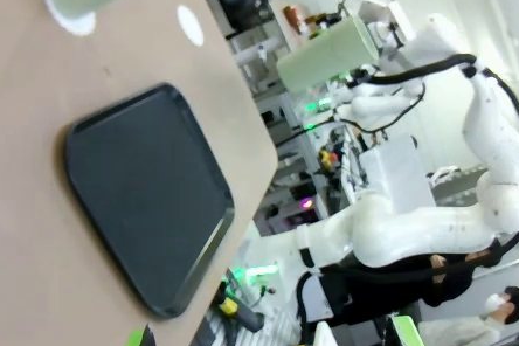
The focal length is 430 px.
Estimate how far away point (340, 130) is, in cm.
263.7
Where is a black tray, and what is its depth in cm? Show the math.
Position in the image: (149, 184)
Endpoints: (111, 108), (199, 284)
Apparent size = √((199 − 111)² + (284 − 108)²) = 197 px
True size ≈ 26.5 cm
Depth = focal length × true size / apparent size = 430 × 26.5 / 197 = 57.8 cm
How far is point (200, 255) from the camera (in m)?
0.624
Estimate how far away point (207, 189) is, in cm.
71.0
